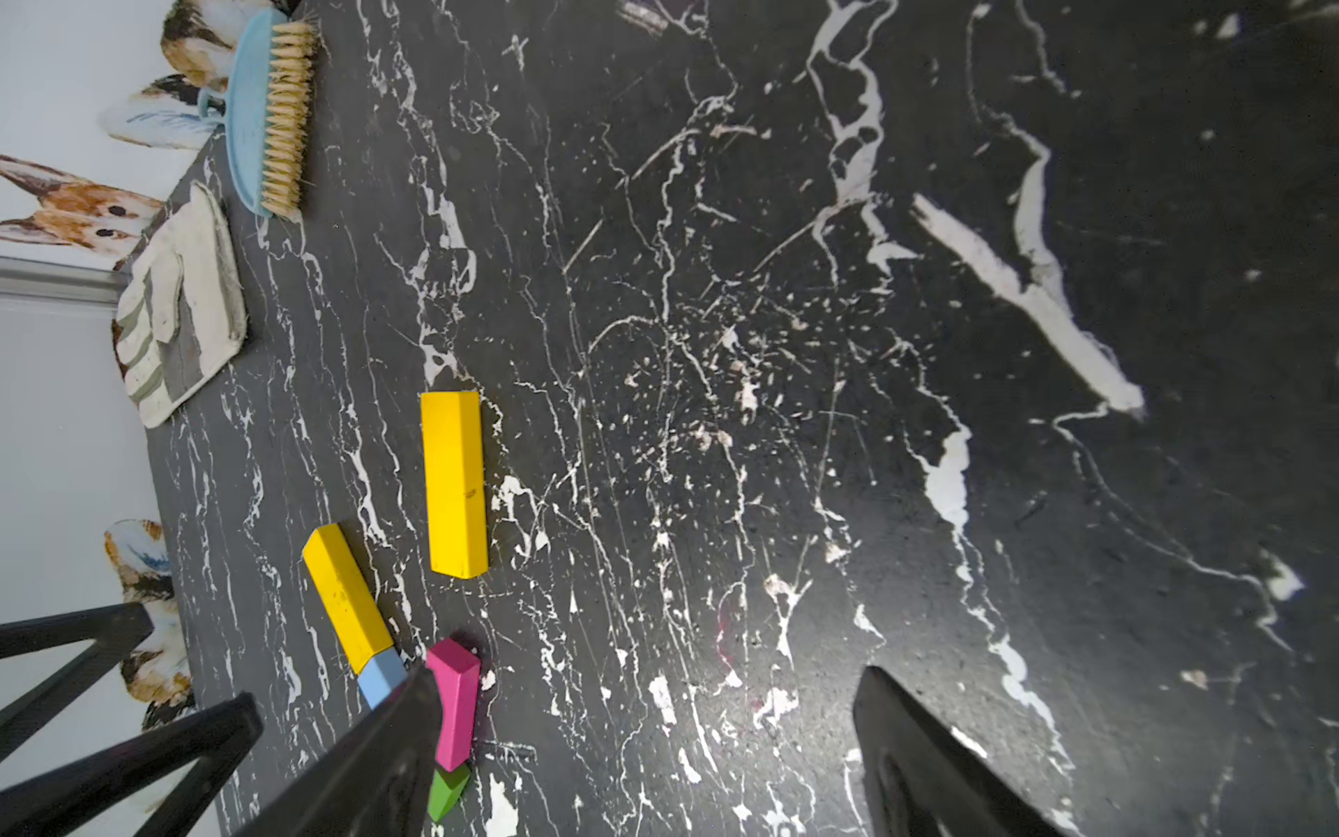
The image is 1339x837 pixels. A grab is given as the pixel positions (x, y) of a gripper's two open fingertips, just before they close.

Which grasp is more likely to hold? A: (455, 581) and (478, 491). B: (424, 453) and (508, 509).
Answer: B

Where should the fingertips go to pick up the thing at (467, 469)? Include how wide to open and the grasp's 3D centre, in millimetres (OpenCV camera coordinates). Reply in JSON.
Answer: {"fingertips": [[420, 445], [506, 445]], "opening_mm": 68, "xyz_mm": [-102, 11, 252]}

